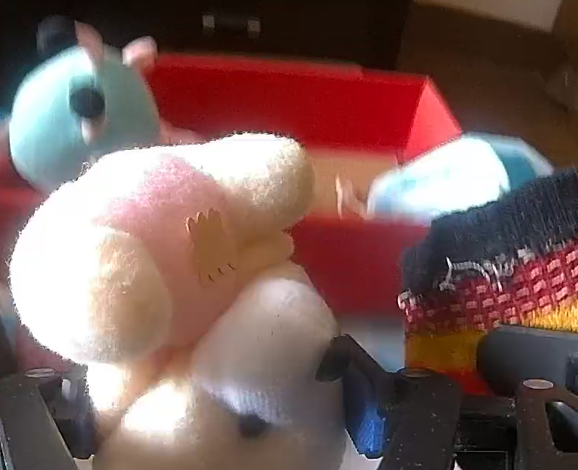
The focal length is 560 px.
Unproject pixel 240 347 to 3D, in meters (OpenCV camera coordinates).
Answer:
(-0.008, 0.020, 0.097)

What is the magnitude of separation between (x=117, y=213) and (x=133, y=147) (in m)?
0.17

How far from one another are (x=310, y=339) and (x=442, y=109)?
319 millimetres

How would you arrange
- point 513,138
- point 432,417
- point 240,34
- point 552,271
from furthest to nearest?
1. point 513,138
2. point 240,34
3. point 552,271
4. point 432,417

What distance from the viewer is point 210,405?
0.314 feet

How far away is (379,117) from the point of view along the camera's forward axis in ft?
1.41

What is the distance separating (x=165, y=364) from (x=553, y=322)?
103 millimetres

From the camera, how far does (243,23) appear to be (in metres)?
0.81

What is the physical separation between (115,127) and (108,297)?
0.18 m

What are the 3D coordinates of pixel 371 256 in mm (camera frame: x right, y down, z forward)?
(42, 11, 286)

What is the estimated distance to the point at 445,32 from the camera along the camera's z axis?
3.874ft

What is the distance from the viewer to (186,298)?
93mm

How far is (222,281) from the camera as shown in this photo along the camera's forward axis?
101 millimetres

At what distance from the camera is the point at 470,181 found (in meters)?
0.30

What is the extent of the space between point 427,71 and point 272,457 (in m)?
1.13

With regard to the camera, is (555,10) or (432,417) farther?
(555,10)

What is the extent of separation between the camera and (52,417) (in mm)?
83

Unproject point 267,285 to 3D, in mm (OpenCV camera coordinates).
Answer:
(-4, 9, 105)

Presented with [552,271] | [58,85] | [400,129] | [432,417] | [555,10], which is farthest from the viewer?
[555,10]

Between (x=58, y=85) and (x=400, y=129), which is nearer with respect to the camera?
(x=58, y=85)

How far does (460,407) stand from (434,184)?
24.6cm

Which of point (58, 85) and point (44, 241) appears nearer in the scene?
point (44, 241)

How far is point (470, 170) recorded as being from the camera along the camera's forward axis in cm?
30.0
